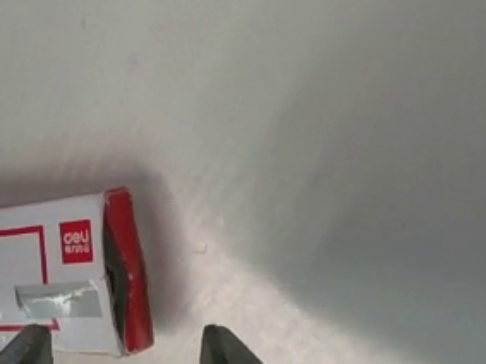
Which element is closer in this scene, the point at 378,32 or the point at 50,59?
the point at 378,32

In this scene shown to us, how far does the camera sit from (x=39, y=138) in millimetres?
188

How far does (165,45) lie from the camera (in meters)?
0.167

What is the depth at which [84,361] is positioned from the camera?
0.192m

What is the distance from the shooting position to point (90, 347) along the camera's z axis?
17.0cm

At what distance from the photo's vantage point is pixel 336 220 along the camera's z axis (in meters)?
0.155

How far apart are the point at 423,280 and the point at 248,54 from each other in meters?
0.058

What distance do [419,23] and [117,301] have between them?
8.7cm

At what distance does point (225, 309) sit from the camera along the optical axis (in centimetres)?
17.0

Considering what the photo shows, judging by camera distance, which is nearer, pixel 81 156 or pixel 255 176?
pixel 255 176

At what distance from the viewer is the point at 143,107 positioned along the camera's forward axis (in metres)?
0.172

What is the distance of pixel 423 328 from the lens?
15.0 cm

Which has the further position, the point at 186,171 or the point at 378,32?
the point at 186,171

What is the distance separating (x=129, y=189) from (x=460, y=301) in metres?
0.078

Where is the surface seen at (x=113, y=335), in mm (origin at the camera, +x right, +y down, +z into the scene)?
(-30, 36, 167)

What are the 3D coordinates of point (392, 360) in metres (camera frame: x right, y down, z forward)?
(0.030, 0.037, 0.154)

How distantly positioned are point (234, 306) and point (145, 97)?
0.052 metres
